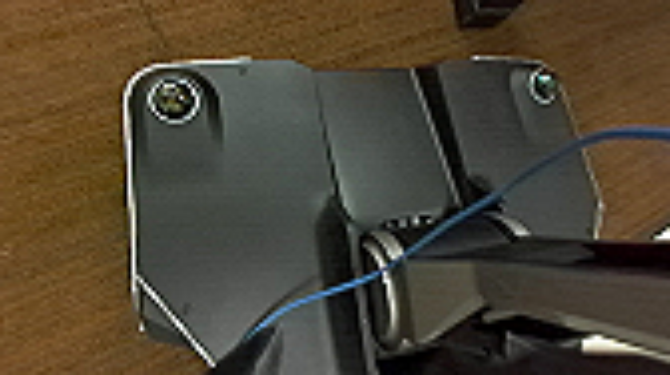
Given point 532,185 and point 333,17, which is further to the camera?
point 333,17

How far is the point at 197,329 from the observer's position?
1.219 ft

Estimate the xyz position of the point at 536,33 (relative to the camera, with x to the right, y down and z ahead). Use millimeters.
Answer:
(512, -390, 916)

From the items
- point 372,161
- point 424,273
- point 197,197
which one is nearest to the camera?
point 424,273

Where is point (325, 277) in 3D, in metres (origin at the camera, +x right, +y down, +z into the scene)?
(-0.011, 0.101, 0.407)

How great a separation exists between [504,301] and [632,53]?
42.43 inches

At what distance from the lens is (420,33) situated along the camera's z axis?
2.755 feet

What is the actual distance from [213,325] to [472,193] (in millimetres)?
372

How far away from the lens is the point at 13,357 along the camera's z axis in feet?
1.866

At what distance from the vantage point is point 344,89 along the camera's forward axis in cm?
52.2

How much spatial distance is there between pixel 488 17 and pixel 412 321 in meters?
0.832

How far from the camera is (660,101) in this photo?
3.165 feet

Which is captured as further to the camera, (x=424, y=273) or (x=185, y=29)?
(x=185, y=29)

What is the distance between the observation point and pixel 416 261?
324 mm

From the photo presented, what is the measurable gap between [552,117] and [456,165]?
0.652ft

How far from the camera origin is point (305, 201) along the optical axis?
1.403 feet

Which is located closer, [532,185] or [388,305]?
[388,305]

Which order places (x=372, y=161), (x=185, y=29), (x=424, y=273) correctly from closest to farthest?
(x=424, y=273) < (x=372, y=161) < (x=185, y=29)

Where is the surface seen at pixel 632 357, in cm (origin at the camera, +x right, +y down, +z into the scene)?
(7.5, 4.3, 9.0)

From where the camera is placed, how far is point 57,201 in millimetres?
613

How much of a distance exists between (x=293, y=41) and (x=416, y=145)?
1.277 ft

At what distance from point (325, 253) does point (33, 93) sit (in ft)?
1.945

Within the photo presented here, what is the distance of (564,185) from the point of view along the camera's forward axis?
21.93 inches
